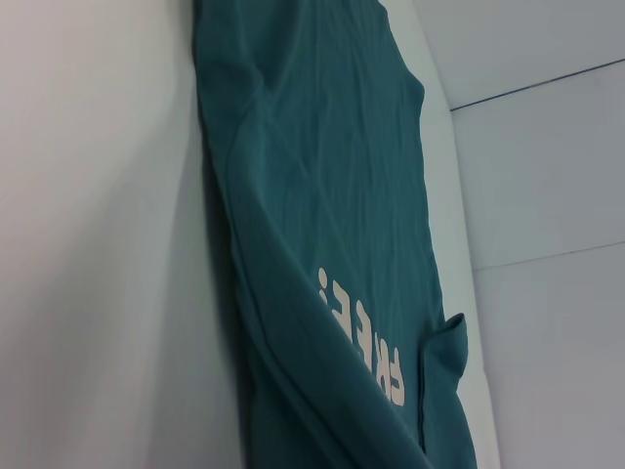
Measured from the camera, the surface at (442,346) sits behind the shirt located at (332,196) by 7.0 inches.
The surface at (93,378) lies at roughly 7.2 inches from the camera.
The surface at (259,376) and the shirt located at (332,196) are 7.5 inches apart.
